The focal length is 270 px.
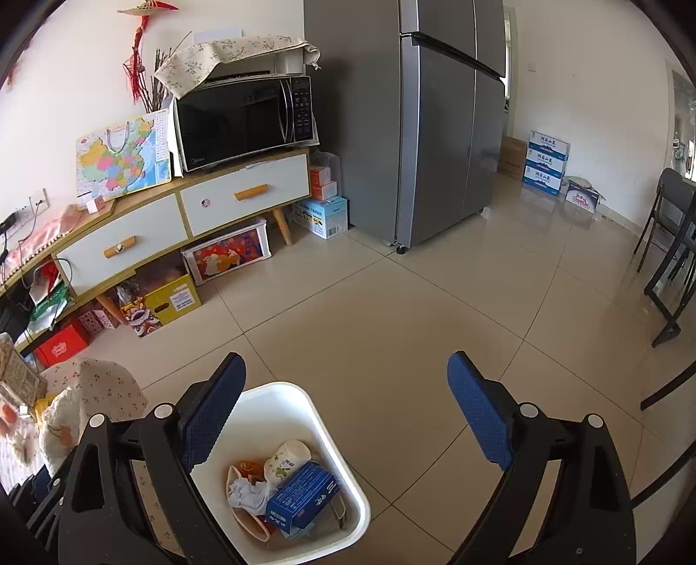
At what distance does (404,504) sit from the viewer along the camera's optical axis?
15.04 inches

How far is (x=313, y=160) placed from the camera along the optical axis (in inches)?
40.79

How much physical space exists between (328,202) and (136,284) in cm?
83.6

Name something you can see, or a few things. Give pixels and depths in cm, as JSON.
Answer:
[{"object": "white trash bin", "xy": [305, 400], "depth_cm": 30.4}, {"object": "blue box", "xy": [302, 496], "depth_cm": 30.9}, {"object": "paper cup", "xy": [285, 461], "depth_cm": 37.1}]

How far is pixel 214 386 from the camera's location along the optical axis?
0.077 metres

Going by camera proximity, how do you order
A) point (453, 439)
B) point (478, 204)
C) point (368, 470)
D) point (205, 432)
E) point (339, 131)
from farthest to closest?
point (478, 204)
point (339, 131)
point (453, 439)
point (368, 470)
point (205, 432)

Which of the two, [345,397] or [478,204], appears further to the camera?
[478,204]

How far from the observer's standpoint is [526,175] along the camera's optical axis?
203.6 centimetres

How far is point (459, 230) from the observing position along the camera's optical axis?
1210 millimetres

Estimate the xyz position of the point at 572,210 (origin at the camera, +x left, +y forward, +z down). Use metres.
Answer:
(-1.902, 1.620, -0.621)

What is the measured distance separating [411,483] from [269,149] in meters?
1.004

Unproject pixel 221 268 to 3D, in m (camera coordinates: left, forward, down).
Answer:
(0.488, 0.949, -0.059)

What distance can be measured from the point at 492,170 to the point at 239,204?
4.217ft

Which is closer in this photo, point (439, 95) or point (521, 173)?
point (439, 95)

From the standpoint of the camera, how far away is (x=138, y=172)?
0.662 m

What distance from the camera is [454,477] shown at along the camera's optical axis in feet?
1.360

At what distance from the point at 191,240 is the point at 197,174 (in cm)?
22.3

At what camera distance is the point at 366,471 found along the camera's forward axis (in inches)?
17.58
